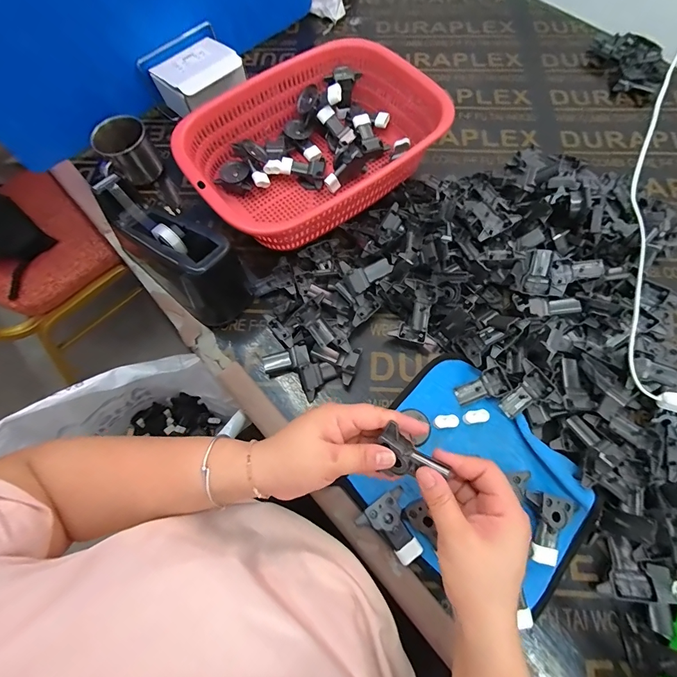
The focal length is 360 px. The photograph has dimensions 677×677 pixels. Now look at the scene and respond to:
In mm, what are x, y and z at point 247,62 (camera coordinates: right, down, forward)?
(-167, -508, 670)

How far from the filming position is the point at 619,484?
373 millimetres

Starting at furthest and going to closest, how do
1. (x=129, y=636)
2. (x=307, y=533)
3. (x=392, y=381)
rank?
(x=392, y=381)
(x=307, y=533)
(x=129, y=636)

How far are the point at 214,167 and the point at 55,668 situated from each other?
548 millimetres

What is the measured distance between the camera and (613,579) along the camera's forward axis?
35.1 centimetres

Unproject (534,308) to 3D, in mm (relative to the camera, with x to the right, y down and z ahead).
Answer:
(246, -37, 456)

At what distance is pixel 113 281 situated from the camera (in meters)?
0.929

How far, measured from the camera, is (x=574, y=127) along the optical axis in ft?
1.932

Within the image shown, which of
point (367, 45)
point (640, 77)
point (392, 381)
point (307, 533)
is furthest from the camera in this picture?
point (640, 77)

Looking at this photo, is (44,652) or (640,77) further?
(640,77)

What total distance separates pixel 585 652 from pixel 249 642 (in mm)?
329

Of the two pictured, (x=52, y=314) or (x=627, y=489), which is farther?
(x=52, y=314)

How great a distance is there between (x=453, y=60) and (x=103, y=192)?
625mm

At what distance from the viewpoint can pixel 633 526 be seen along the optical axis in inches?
13.45

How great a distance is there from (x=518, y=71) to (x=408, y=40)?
0.683ft

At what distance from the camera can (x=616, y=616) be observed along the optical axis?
13.66 inches

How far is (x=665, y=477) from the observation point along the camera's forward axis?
1.220 ft

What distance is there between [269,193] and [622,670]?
666 millimetres

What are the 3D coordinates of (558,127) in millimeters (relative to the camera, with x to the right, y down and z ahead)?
(358, -343, 591)

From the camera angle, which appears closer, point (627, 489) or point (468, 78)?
point (627, 489)

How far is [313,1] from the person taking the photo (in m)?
0.692

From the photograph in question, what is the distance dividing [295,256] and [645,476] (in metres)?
0.472

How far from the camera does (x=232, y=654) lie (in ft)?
0.680
